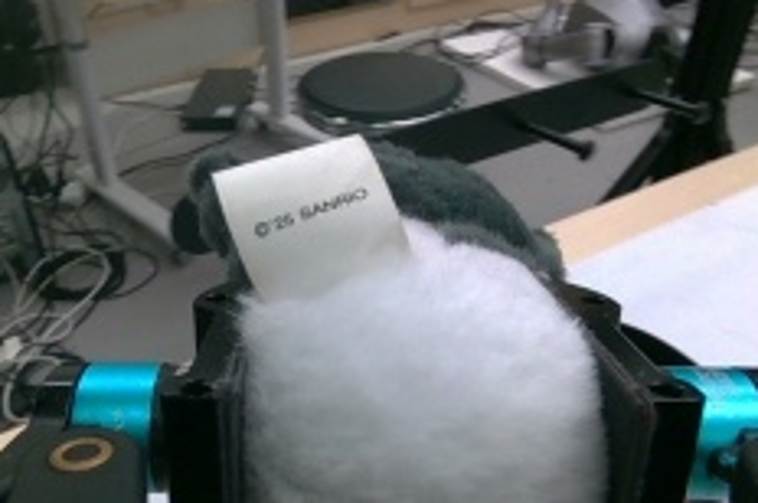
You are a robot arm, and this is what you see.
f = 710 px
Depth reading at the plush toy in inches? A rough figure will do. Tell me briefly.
The plush toy sits about 3 in away.
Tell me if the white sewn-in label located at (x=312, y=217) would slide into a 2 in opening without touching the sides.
Yes.
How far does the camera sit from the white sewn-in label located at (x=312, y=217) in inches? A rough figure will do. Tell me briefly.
About 4 in from the camera.
